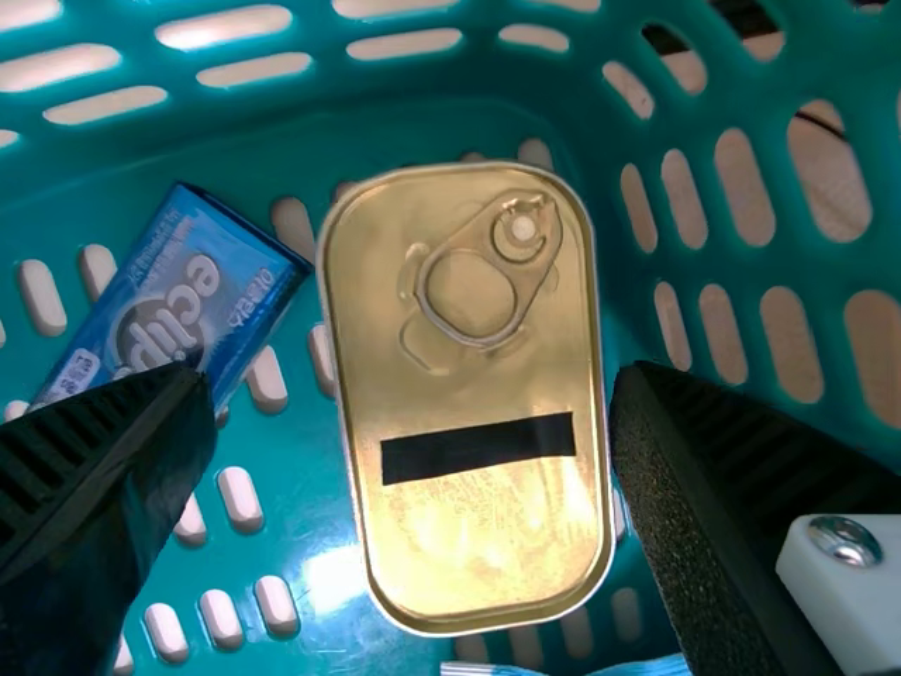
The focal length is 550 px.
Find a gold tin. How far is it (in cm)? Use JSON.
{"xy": [472, 528], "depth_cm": 12.1}
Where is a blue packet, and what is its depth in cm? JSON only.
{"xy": [185, 296], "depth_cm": 13.5}
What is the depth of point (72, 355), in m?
0.14
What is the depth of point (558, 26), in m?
0.12
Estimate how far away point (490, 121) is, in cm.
15.6
